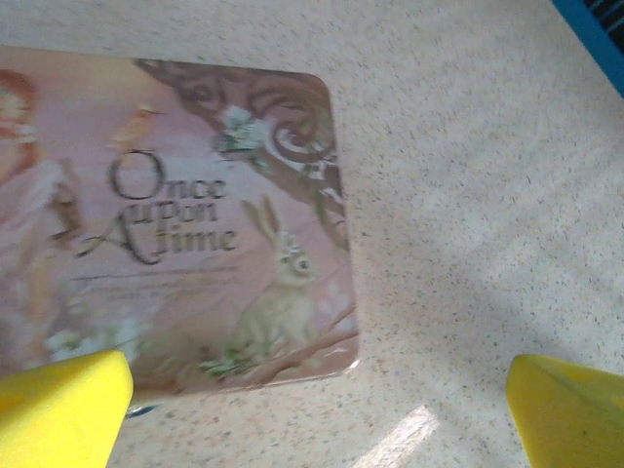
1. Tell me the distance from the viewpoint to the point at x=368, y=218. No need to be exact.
About 0.32m.
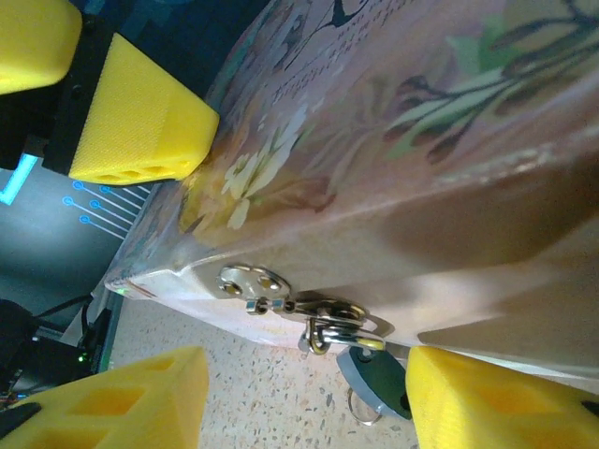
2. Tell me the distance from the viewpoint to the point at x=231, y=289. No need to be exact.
About 0.08m.
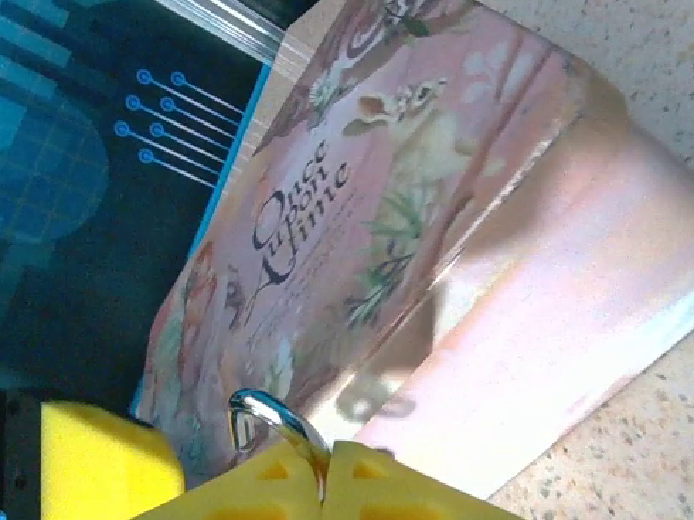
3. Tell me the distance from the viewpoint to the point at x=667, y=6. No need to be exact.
About 0.21m.
